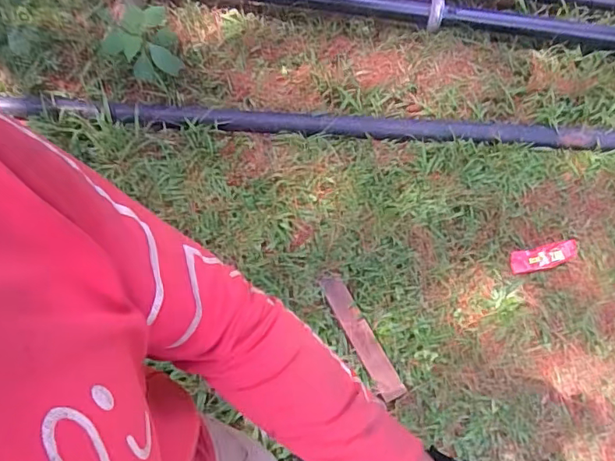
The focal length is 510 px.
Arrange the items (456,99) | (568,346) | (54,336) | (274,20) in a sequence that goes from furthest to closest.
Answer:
(274,20)
(456,99)
(568,346)
(54,336)

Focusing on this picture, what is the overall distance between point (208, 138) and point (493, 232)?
106.2 centimetres

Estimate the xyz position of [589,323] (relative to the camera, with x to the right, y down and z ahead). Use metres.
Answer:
(0.846, 0.279, 1.546)

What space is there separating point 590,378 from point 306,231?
938mm

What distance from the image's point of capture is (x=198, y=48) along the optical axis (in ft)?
7.284

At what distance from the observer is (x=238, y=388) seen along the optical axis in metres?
0.428

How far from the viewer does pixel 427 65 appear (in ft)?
6.732

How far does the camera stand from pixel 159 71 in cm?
202.6

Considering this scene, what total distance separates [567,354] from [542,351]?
76 mm

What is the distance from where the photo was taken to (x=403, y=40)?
207.1 cm

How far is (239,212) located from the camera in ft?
5.684

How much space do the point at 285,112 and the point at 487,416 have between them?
1289 millimetres

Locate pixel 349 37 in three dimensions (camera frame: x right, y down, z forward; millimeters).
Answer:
(179, -820, 2168)

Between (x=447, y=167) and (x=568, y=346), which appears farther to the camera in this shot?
(x=447, y=167)

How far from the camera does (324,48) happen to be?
2186mm

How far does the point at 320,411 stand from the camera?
42.3cm

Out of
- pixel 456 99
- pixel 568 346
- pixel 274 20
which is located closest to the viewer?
pixel 568 346

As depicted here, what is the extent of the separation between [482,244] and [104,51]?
5.557ft

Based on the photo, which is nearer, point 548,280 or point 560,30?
point 548,280

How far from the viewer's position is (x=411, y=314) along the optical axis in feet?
5.077

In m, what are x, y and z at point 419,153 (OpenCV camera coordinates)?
(0.401, -0.275, 1.832)

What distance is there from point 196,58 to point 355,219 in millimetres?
1073

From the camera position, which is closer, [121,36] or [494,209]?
[494,209]
